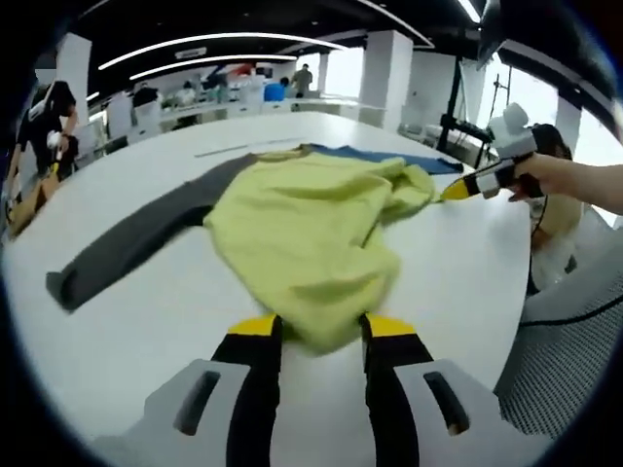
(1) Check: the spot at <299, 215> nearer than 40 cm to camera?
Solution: yes
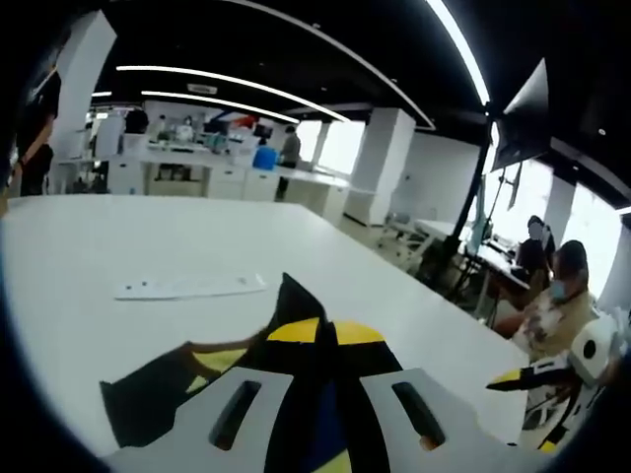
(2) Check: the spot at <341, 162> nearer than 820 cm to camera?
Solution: yes
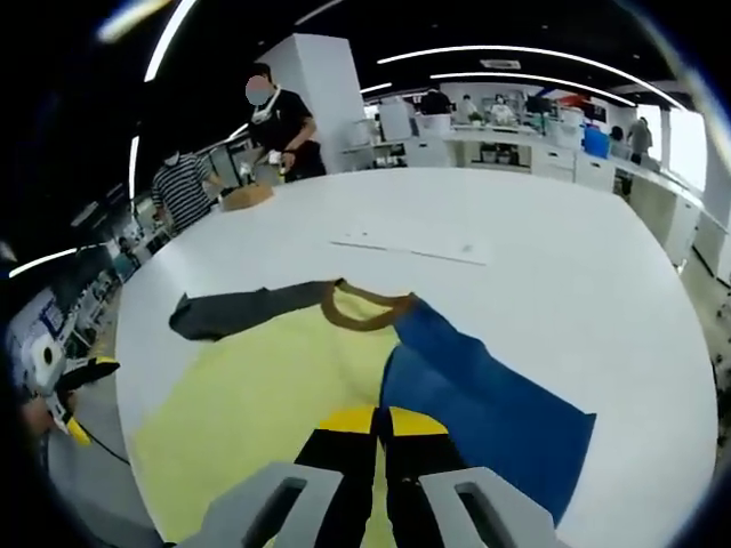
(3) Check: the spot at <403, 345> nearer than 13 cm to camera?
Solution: no
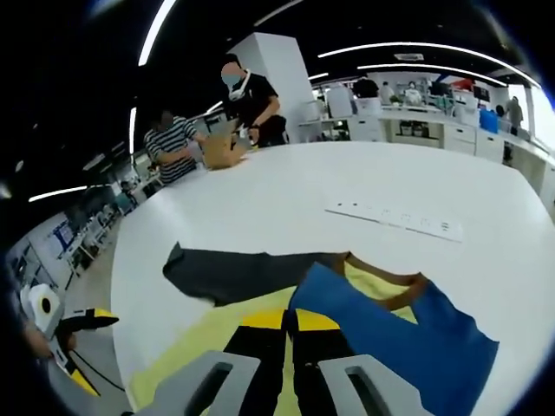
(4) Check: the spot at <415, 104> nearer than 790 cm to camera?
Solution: yes
